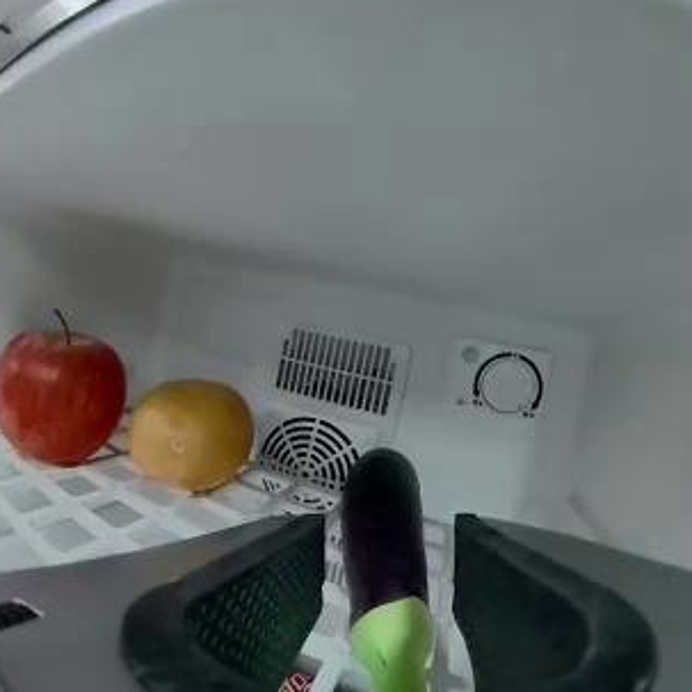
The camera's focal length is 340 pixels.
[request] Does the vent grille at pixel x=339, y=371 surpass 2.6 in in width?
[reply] No
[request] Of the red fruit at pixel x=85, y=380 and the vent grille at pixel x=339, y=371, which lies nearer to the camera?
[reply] The red fruit
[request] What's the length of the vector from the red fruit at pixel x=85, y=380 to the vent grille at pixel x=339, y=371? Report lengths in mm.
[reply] 156 mm
